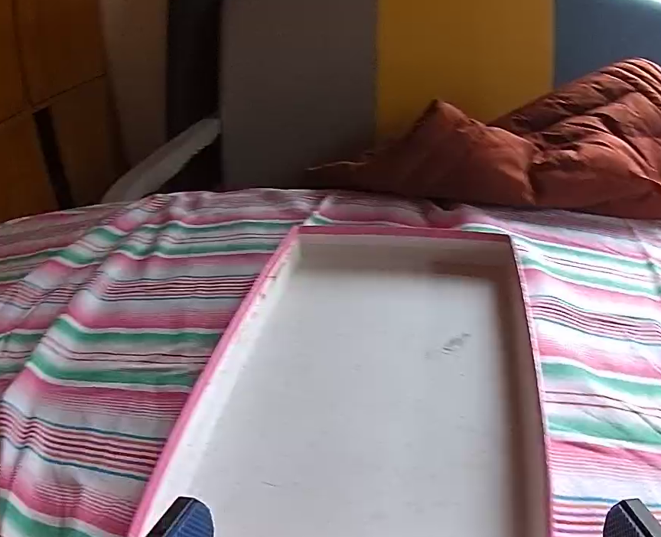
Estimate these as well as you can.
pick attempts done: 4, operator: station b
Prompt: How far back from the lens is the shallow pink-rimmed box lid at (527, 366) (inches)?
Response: ~10.1 inches

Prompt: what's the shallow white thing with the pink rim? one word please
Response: tray

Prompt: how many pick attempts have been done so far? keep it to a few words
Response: 4 pick attempts

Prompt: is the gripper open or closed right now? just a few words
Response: it's open

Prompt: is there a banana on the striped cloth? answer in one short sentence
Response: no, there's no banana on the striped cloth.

